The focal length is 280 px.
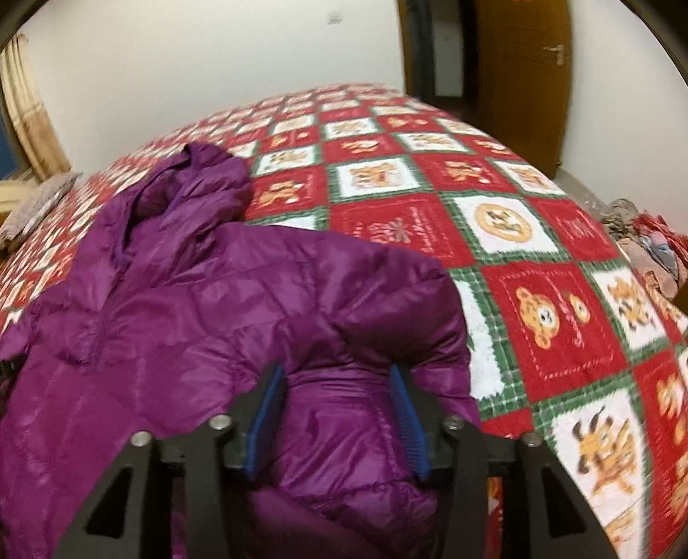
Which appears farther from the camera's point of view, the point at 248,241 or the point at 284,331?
the point at 248,241

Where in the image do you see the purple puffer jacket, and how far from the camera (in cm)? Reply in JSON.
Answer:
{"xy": [197, 317], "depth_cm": 13.8}

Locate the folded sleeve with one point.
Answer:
[378, 298]

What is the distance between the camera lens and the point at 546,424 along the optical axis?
0.303 feet

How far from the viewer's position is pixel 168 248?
0.580 ft

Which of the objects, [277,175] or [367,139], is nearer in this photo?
[277,175]

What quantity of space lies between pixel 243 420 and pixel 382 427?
0.05 meters

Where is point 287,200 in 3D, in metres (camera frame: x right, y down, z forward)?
(-0.052, -0.074, 0.249)

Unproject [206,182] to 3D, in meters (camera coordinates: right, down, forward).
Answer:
(-0.137, -0.100, 0.243)

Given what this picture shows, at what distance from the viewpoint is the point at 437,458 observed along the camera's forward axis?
60 millimetres

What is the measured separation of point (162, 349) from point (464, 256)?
0.636 feet

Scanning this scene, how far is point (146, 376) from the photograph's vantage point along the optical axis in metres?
0.11

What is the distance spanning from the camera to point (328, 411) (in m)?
0.10

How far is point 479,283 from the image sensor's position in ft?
0.51

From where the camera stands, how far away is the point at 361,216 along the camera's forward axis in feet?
0.70

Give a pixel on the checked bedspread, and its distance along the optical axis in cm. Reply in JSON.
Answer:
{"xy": [513, 208], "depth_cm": 20.9}

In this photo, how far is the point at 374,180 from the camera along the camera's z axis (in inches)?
10.04

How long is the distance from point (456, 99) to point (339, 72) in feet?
7.88

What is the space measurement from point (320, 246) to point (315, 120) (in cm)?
40.5

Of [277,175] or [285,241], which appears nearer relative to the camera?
[285,241]
